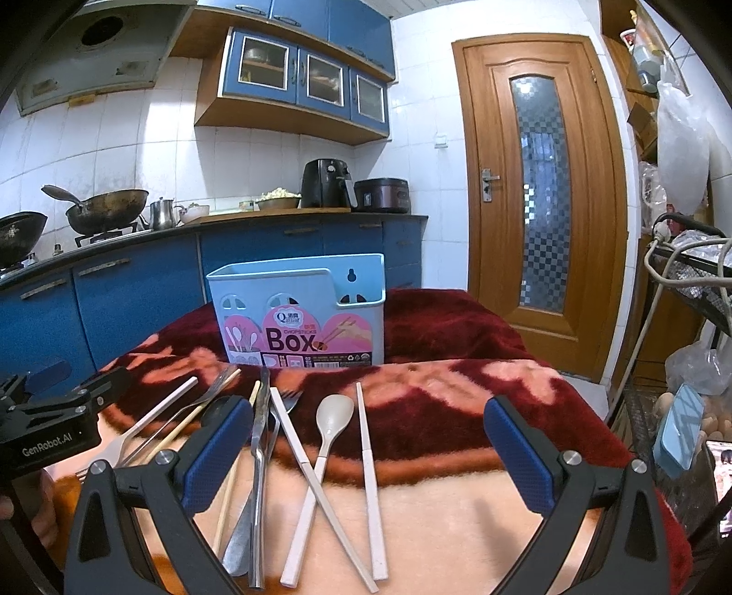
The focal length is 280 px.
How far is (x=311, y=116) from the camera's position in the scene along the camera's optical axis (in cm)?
108.2

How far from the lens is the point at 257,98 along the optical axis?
0.812m

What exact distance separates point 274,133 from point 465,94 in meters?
1.077

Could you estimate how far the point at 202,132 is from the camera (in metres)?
0.926

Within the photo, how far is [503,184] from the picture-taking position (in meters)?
1.207

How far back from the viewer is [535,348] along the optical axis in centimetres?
131.8

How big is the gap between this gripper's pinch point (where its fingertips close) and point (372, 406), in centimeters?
9.7

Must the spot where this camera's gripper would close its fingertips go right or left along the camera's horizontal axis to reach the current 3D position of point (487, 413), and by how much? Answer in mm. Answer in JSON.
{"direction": "right", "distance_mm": 49}

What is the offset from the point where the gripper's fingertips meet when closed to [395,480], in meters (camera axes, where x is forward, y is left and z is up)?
(0.016, -0.016, -0.059)

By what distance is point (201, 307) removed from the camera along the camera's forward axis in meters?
0.528

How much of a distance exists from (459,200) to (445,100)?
635mm

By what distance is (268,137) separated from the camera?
119.7 cm

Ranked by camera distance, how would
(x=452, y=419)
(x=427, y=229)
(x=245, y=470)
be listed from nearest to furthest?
(x=245, y=470)
(x=452, y=419)
(x=427, y=229)

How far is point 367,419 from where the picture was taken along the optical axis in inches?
8.01

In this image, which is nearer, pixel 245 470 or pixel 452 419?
pixel 245 470

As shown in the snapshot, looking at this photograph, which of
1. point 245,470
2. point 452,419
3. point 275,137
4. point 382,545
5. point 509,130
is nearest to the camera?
point 382,545

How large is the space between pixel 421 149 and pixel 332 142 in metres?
0.567

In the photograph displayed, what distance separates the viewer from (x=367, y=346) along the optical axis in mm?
285

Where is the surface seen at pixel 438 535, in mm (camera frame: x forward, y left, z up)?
(105, -36, -108)

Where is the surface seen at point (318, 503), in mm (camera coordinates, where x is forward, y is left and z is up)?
(124, 26, -99)

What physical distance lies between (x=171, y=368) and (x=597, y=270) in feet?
5.164

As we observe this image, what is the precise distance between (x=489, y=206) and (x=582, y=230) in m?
0.512

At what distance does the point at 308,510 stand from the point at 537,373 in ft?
0.776

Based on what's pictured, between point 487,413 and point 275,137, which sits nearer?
point 487,413

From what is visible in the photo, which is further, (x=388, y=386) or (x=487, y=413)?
(x=388, y=386)

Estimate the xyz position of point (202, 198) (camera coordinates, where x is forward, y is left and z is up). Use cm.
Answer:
(103.3, 74.3, 53.9)

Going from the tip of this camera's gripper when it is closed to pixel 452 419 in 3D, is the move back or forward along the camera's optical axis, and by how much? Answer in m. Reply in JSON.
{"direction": "forward", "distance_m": 0.066}
